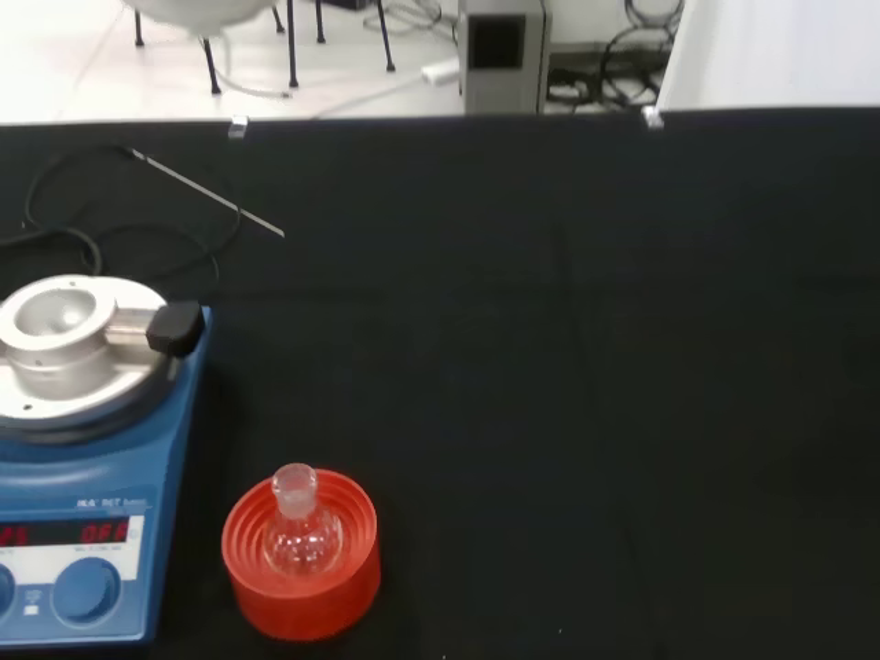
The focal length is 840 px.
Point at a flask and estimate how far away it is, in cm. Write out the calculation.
Location: (301, 527)
Edge pixels: (298, 575), (312, 470)
Apparent size = sqrt((312 - 298)^2 + (575 - 470)^2) = 106 px
Actual size: about 6.7 cm
Depth = focal length * actual size / apparent size = 840 * 6.7 / 106 = 53.1 cm
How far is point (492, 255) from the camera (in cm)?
80.5
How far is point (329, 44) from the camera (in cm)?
263.5
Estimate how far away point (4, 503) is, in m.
0.528
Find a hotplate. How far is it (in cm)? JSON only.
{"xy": [68, 578], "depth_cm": 49.4}
